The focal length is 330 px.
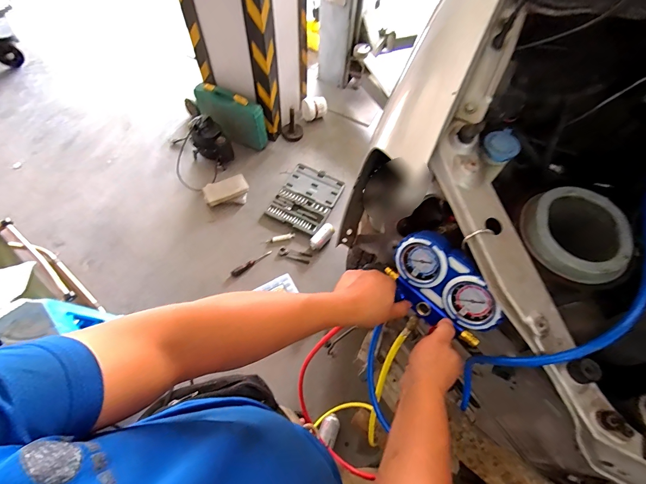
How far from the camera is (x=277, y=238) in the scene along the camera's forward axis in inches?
65.39

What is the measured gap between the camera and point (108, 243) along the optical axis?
5.323ft

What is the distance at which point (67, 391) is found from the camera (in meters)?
0.219

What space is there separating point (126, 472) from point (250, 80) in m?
1.777

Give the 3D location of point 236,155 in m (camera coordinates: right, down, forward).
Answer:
(-0.494, -0.492, 1.870)

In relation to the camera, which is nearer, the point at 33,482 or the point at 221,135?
the point at 33,482

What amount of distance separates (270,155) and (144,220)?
30.78 inches

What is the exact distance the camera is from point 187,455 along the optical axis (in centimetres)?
26.4

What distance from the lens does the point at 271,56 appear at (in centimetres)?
154.6

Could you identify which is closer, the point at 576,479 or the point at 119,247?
the point at 576,479

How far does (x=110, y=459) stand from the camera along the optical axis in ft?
0.685

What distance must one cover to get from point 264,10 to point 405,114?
1.242 m

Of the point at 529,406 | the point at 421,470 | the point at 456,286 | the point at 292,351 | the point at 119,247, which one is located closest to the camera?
the point at 421,470

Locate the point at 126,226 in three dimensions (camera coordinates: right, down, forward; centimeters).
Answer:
(-103.3, -8.2, 172.5)

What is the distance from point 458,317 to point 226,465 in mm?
347

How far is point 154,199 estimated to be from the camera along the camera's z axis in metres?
1.792

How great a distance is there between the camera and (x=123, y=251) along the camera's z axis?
5.318 ft

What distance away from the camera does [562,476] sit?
548 millimetres

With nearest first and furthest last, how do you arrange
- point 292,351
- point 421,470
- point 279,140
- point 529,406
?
point 421,470 → point 529,406 → point 292,351 → point 279,140

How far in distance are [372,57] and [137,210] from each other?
5.635 ft

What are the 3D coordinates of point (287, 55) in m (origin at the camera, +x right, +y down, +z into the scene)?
(-0.184, -0.951, 1.669)

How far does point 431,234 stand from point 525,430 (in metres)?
0.432
